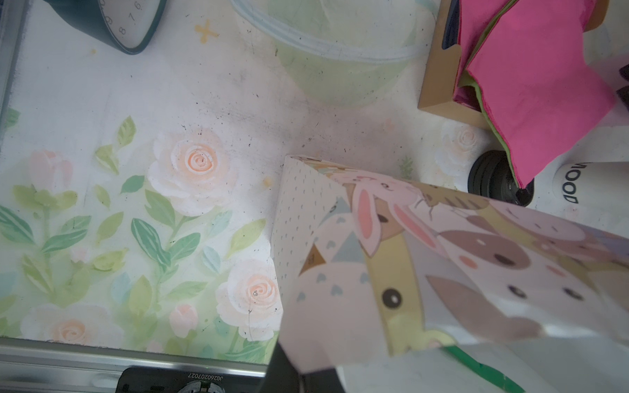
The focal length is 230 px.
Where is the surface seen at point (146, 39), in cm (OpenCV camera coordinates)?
(-16.5, -14.4, 21.5)

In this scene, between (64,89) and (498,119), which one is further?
(498,119)

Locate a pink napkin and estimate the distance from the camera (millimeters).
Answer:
(534, 73), 328 millimeters

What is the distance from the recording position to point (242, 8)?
0.815ft

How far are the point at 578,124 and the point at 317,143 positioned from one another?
36.7 cm

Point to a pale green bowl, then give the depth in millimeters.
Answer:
[323, 37], 279 millimeters

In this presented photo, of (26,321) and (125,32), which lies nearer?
(125,32)

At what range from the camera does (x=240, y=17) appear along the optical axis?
0.819 ft

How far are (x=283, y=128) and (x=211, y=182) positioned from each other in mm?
105

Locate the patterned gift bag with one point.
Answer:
(446, 273)

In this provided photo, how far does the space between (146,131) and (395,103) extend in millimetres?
307

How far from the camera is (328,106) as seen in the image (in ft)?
0.97

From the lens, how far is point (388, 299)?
0.244ft

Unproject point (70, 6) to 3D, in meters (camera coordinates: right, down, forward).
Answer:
(-0.178, -0.131, 0.157)

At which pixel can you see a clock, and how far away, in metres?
[120,12], 0.189 metres

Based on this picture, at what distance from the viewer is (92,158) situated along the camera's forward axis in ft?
0.77

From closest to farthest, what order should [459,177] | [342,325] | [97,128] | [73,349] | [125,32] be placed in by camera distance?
[342,325] < [125,32] < [97,128] < [73,349] < [459,177]

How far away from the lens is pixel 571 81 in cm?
34.8

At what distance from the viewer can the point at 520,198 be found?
14.24 inches

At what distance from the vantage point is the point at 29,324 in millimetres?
244

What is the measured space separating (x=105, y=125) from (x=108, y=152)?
0.085 ft
